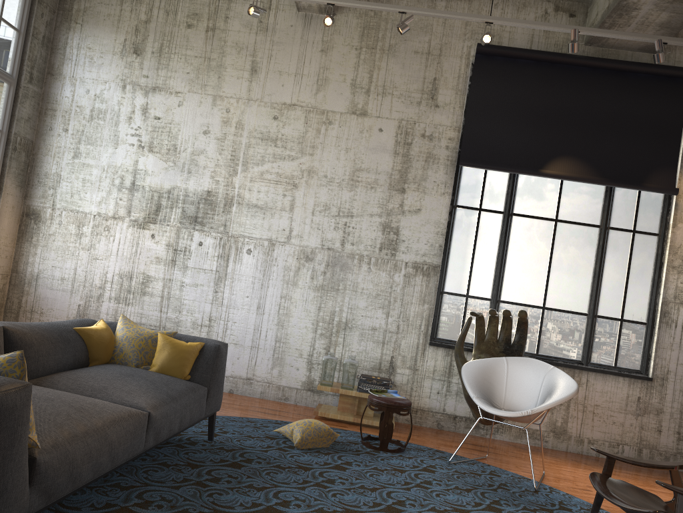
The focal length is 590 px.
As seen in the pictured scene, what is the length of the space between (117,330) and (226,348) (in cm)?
83

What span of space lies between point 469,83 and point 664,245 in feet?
9.63

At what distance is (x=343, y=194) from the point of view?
7029mm

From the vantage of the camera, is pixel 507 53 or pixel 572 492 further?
pixel 507 53

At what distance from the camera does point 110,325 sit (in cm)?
468

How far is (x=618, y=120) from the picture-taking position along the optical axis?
681 cm

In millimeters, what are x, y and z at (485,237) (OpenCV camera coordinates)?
(1706, -450, 6984)

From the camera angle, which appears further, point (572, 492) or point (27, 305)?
point (27, 305)

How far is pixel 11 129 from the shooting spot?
6.95m

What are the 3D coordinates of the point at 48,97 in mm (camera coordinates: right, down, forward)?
(-3650, -2210, 7361)

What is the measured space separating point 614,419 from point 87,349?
5.58 metres

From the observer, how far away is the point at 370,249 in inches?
275

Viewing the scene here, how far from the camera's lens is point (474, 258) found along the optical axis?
698 cm

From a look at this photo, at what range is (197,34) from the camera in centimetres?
725

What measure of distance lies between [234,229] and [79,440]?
456cm

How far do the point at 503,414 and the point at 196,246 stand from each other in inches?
160

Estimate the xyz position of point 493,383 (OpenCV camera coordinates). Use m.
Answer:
(1.45, 1.03, 5.62)

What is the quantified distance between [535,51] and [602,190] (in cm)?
178

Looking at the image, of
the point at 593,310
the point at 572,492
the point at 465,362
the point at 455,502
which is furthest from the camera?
the point at 593,310

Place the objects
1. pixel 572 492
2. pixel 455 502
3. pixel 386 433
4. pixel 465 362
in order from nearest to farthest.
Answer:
pixel 455 502 < pixel 572 492 < pixel 386 433 < pixel 465 362

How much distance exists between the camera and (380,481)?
446 cm

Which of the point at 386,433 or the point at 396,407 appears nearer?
the point at 396,407

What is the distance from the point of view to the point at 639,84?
6788mm
